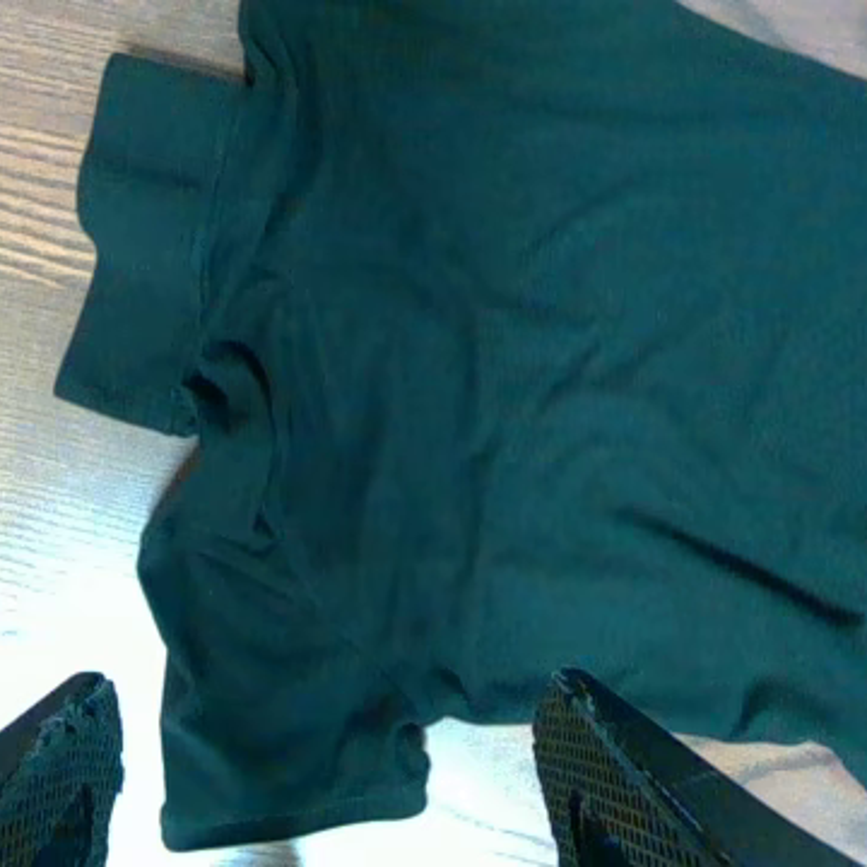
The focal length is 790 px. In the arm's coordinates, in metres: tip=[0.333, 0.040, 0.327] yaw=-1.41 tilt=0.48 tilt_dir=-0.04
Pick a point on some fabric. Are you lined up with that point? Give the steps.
Fabric: at (596, 304)
Spot straight below the gripper: (261, 506)
Gap right in the image ~ 0.189 m
Gap up in the image ~ 0.116 m
Image right, in the arm's axes = (cos(yaw), sin(yaw)) = (cos(-1.41), sin(-1.41)) = (0.160, -0.987)
Image up, in the arm's axes = (-sin(yaw), cos(yaw)) = (0.987, 0.160)
Move = gap right * image right + gap up * image up = 0.189 * (0.160, -0.987) + 0.116 * (0.987, 0.160) = (0.145, -0.168) m
Target = tip + move = (0.333, 0.040) + (0.145, -0.168) = (0.478, -0.128) m
Length of the move = sqrt(0.145**2 + (-0.168)**2) = 0.222 m
Lined up (within 0.02 m)? 0.222 >= 0.02, so no
